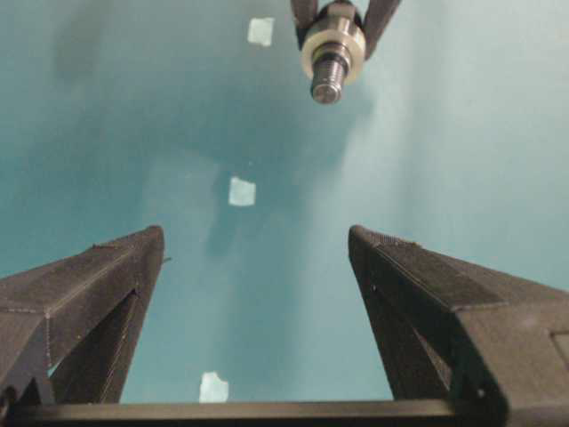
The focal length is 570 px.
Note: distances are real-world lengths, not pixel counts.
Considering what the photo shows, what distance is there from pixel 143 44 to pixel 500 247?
0.197 metres

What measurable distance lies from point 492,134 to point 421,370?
20.2 cm

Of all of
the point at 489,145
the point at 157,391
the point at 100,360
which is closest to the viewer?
the point at 100,360

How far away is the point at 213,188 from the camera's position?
0.257m

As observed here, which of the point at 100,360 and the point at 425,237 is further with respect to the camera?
the point at 425,237

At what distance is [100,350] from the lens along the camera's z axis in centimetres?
12.2

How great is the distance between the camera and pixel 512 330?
79 millimetres

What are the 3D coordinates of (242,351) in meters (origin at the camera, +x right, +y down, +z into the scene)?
(-0.013, 0.060, 0.241)

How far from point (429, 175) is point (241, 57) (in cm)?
10.9

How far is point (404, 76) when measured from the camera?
0.288 metres

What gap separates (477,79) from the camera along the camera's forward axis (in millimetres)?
295

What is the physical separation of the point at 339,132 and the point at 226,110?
2.19 inches

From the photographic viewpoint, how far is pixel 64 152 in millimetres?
250

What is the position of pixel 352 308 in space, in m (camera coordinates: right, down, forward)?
(0.035, 0.044, 0.254)

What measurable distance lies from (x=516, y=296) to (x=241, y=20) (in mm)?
230

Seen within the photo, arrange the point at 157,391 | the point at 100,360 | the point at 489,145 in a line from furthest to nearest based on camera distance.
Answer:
1. the point at 489,145
2. the point at 157,391
3. the point at 100,360

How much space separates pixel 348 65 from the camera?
214 mm

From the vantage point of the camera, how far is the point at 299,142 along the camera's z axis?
0.270 metres

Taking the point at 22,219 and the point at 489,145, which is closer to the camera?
the point at 22,219

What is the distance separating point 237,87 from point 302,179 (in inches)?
2.15

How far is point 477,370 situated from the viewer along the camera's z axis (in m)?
0.076

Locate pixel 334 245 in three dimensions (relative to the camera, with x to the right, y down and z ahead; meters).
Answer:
(0.028, 0.017, 0.260)
